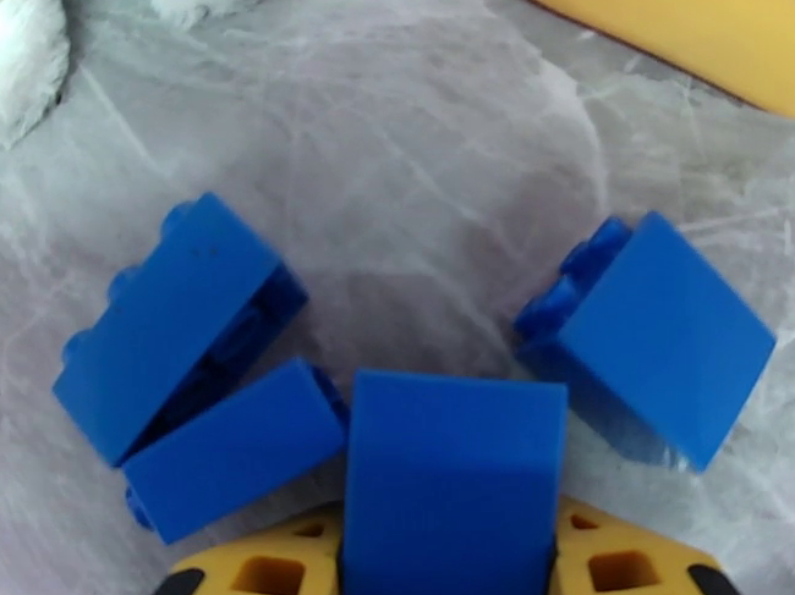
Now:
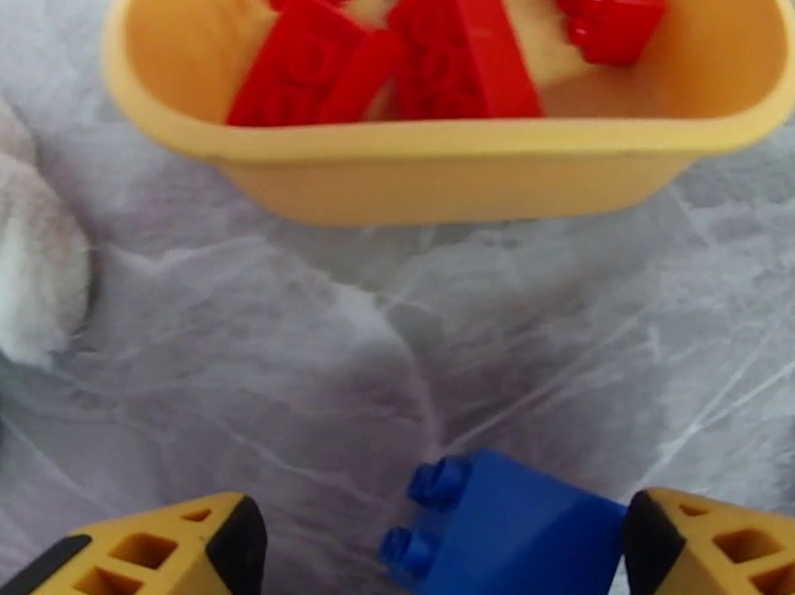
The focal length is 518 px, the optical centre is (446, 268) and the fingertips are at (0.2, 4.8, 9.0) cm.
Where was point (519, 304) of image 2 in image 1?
[694, 149]
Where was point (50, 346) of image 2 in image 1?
out of view
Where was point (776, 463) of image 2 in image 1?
out of view
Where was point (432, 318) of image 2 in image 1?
[623, 123]
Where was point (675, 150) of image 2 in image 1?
out of view
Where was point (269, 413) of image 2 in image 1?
[440, 138]
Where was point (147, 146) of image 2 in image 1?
out of view
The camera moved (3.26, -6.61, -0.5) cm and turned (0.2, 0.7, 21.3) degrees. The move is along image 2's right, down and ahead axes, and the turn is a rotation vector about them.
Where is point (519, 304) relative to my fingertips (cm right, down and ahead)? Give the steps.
In image 1: (694, 149)
Lens distortion: too large to triangulate
Depth ≈ 13.6 cm
Right of the camera = (x - centre x) · depth / focal length = (519 - 446) · 13.6 / 518 = 1.9 cm
Down from the camera = (y - centre y) · depth / focal length = (304 - 268) · 13.6 / 518 = 0.9 cm
Offset = (right, down, depth) - fingertips = (1.9, 0.9, 13.6) - (0.2, 4.8, 9.0) = (1.7, -3.9, 4.6) cm
Would the fingertips close on that exact spot? no
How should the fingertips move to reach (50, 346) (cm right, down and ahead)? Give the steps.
In image 1: out of view, so can't triangulate
Depth ≈ 11.6 cm
Right of the camera ≈ -11.8 cm
Down from the camera ≈ 2.3 cm
Offset = (right, down, depth) - fingertips = (-11.8, 2.3, 11.6) - (0.2, 4.8, 9.0) = (-12.0, -2.5, 2.6) cm
Would the fingertips close on that exact spot? no
